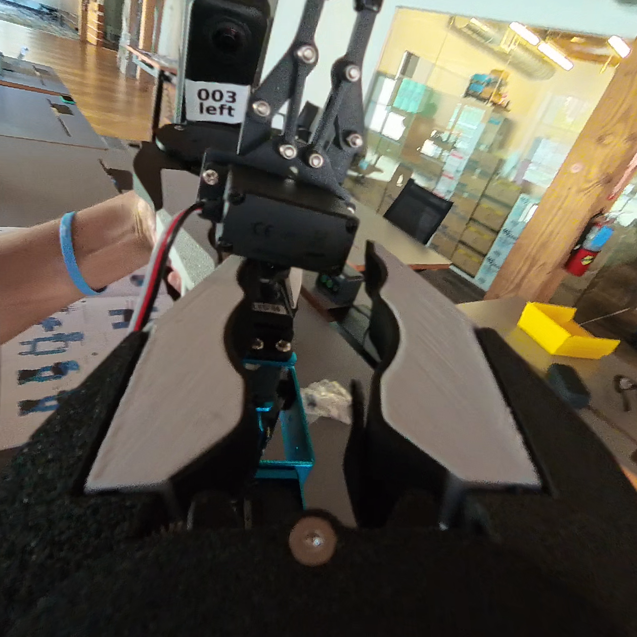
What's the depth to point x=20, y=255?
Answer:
11.3 inches
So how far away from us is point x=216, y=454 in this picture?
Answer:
2.7 inches
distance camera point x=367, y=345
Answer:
25.2 inches
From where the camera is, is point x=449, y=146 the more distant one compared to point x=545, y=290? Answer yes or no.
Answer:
yes
